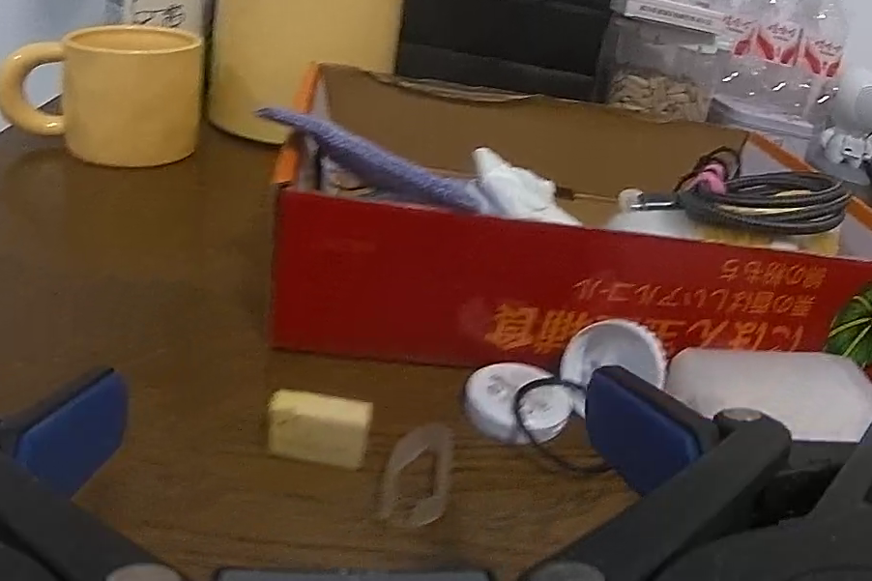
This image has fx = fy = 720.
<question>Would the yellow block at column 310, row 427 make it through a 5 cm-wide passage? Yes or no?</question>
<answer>Yes</answer>
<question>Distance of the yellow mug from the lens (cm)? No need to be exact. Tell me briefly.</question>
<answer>Maybe 43 cm.</answer>
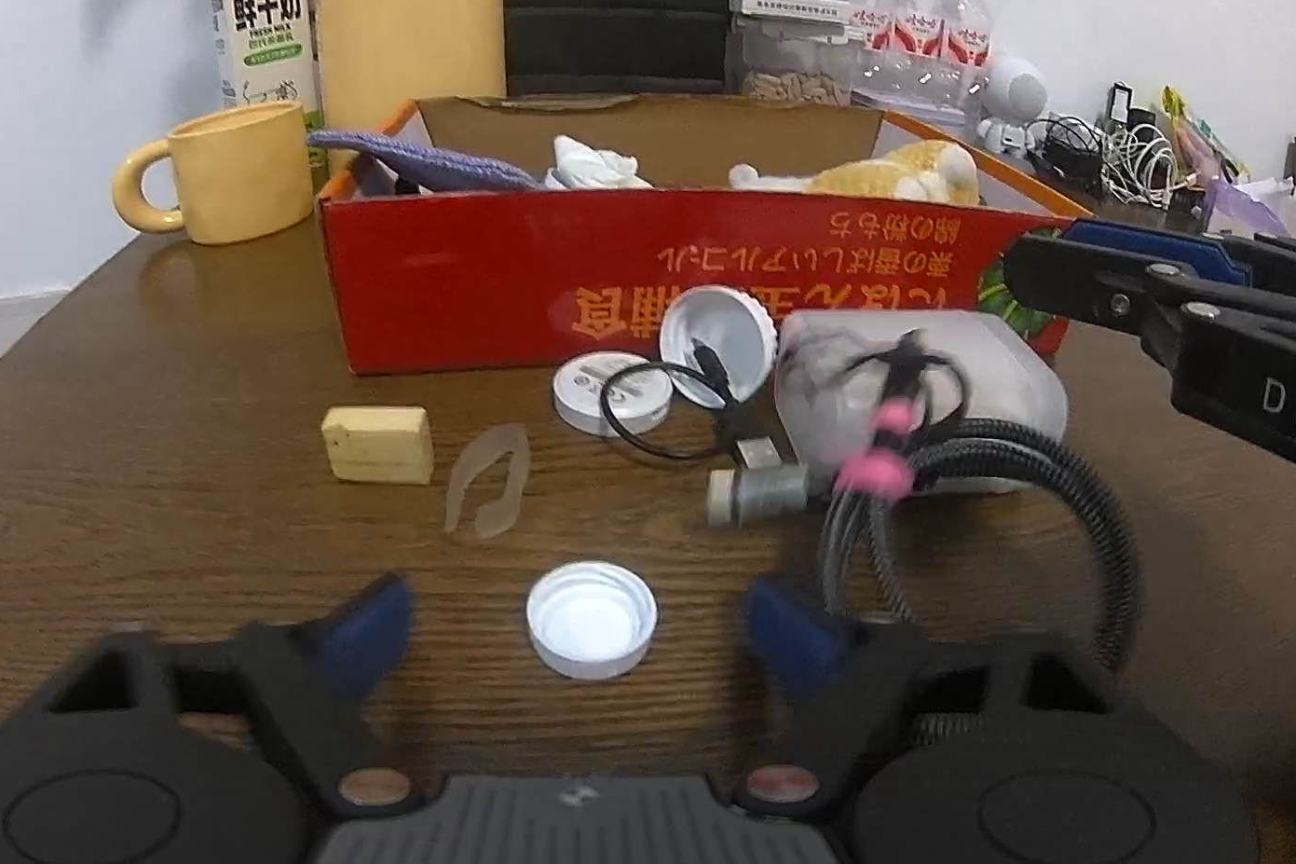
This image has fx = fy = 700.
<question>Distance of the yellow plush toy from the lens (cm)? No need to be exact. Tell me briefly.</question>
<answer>Maybe 27 cm.</answer>
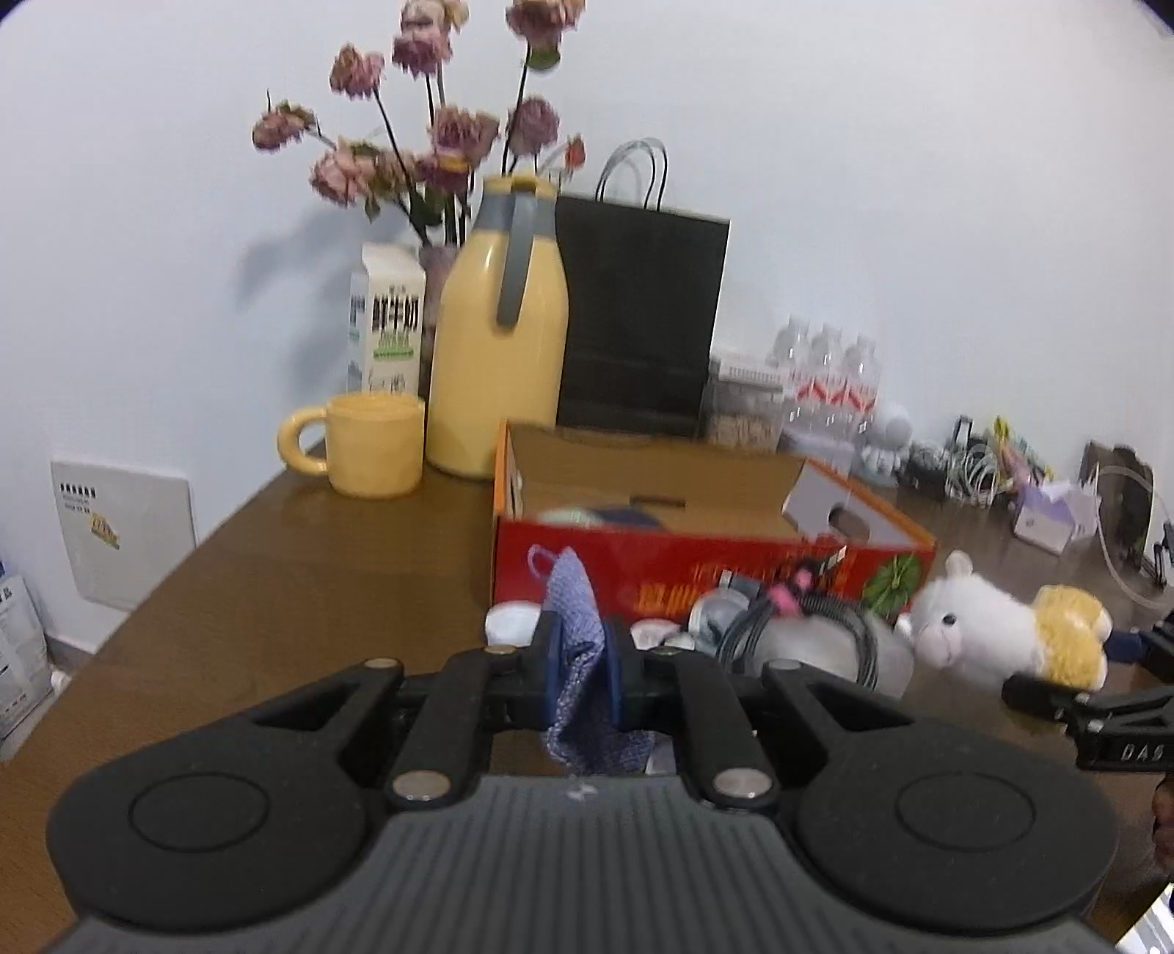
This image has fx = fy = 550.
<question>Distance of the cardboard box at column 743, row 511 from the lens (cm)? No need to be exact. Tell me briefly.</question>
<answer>Maybe 57 cm.</answer>
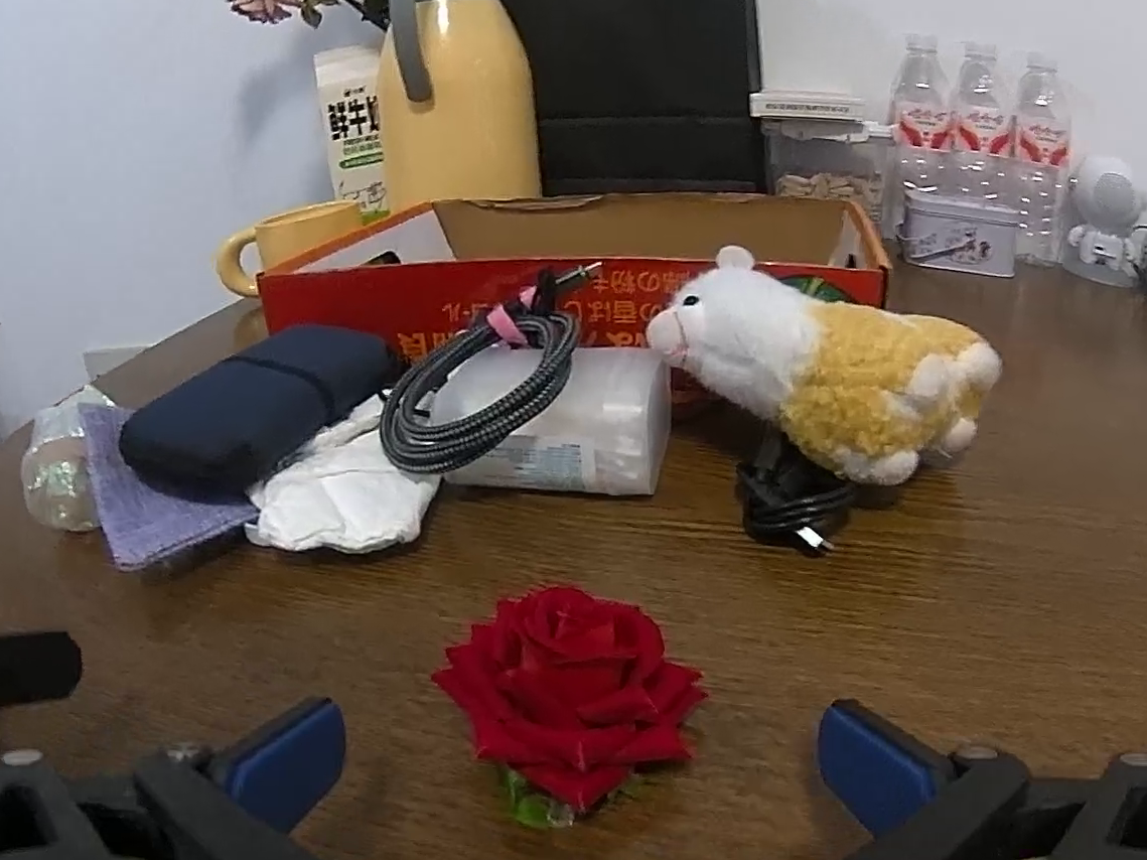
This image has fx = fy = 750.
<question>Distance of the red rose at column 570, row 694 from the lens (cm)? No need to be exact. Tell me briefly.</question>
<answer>Maybe 16 cm.</answer>
